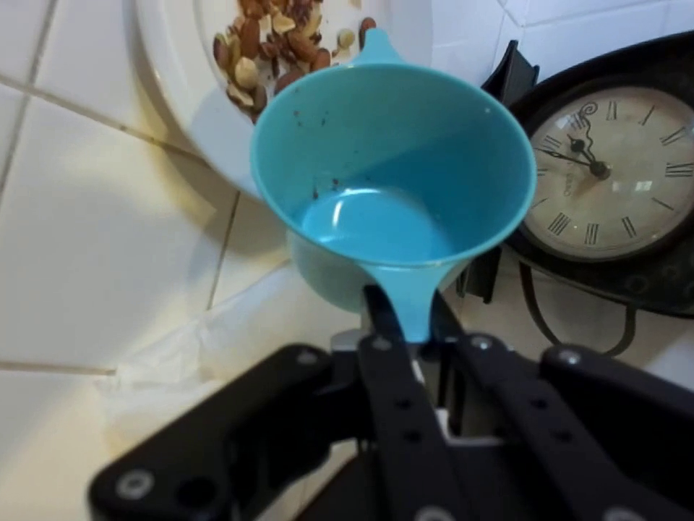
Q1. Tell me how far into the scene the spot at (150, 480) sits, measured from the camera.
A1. 0.082 metres

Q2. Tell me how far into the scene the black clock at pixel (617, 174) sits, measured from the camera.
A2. 0.376 metres

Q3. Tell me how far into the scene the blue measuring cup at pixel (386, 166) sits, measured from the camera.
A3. 0.219 metres

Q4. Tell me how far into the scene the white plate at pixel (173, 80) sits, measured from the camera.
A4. 0.235 metres

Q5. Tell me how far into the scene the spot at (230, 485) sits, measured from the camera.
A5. 0.086 metres

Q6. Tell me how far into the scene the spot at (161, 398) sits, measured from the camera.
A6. 0.255 metres

